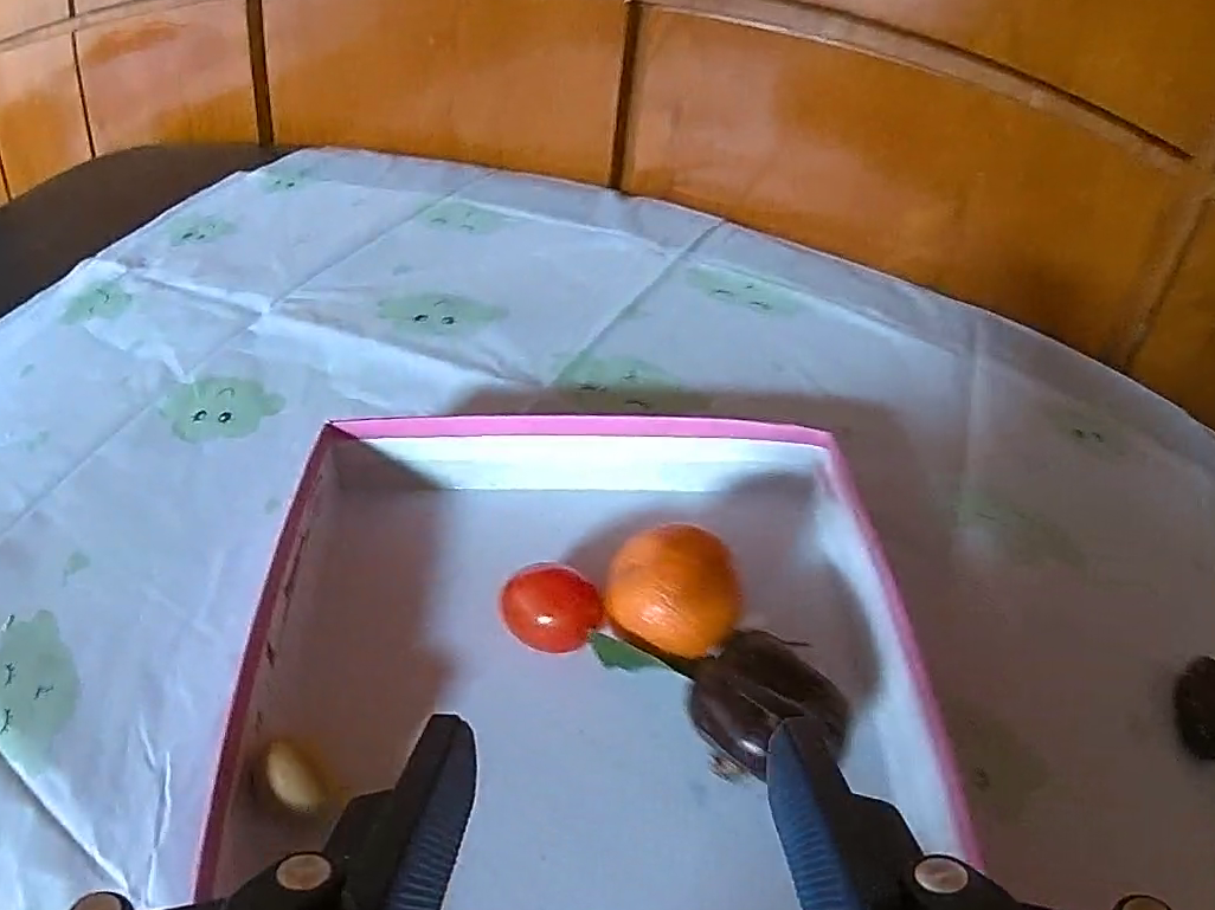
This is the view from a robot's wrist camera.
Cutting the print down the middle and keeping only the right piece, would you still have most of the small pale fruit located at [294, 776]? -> No
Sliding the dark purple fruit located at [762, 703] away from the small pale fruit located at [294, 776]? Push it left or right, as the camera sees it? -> Right
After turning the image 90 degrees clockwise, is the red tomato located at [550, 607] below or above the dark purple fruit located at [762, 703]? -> Above
